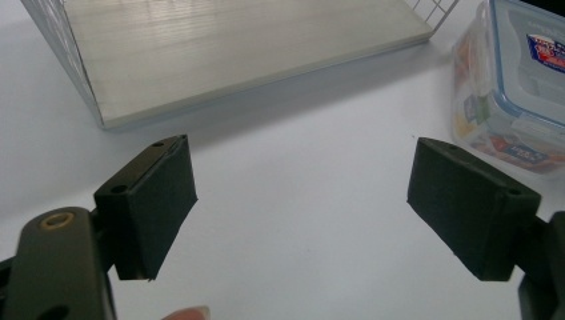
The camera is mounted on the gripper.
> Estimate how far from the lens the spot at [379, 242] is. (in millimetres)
It's 229 millimetres away.
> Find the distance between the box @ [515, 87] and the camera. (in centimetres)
Roughly 24.7 centimetres from the viewpoint.
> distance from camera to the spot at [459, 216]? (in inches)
It's about 3.4 inches away.
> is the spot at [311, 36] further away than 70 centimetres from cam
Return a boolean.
False
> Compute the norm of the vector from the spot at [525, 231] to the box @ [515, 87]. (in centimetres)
Somewhere around 23.5 centimetres.
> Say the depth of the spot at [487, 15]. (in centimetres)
Around 30.8 centimetres.
